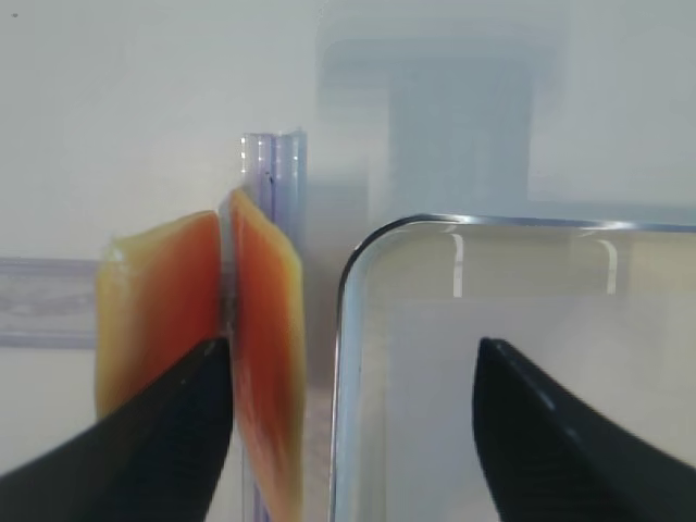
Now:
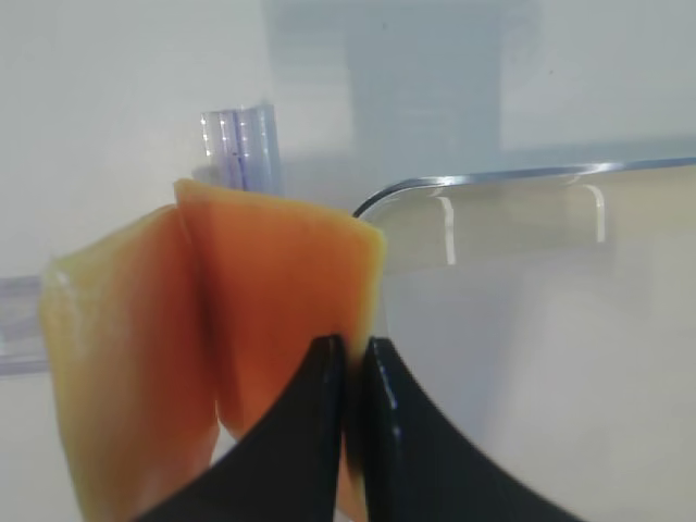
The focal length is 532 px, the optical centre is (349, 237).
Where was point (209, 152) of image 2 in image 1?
[244, 169]
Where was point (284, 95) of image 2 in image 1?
[318, 124]
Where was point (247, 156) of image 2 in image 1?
[278, 177]
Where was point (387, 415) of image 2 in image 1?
on the gripper
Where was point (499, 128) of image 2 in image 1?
[517, 176]
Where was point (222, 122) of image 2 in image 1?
[260, 143]
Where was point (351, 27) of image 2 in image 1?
[386, 70]
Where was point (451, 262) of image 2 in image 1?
[457, 296]
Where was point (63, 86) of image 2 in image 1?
[126, 98]
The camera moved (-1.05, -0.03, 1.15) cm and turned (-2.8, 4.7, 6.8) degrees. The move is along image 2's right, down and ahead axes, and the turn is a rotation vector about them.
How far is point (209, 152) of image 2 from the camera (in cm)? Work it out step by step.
Match in image 1: (244, 169)
Lens distortion: small
Corrected for the turn = (244, 169) rotated by (2.8, -4.7, -6.8) degrees = (188, 157)
Parallax in x = 188 - 209 = -21 px
Pixels from centre = 188 - 349 = -161 px
Depth = (focal length * move right - pixels from centre * move ahead) / parallax = (532 * (-1.05) - (-161) * 1.15) / (-21) = (-558.6 - (-185.15)) / (-21) = -373.45 / (-21) = 17.8 cm
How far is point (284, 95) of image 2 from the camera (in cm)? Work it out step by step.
Match in image 1: (318, 124)
Lens distortion: small
Corrected for the turn = (318, 124) rotated by (2.8, -4.7, -6.8) degrees = (258, 103)
Parallax in x = 258 - 284 = -26 px
Pixels from centre = 258 - 349 = -91 px
Depth = (focal length * move right - pixels from centre * move ahead) / parallax = (532 * (-1.05) - (-91) * 1.15) / (-26) = (-558.6 - (-104.65)) / (-26) = -453.95 / (-26) = 17.5 cm
